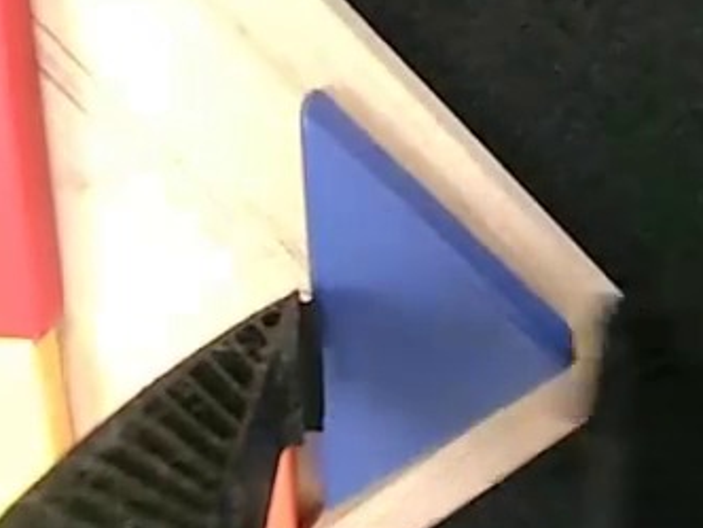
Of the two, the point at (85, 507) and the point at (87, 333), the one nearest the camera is the point at (85, 507).
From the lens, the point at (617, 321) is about 128 millimeters away.
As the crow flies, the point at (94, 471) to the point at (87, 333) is 45 millimeters.
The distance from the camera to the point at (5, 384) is 144 millimeters.
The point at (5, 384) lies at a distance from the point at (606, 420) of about 87 millimeters.
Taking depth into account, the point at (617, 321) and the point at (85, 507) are 70 millimeters apart.
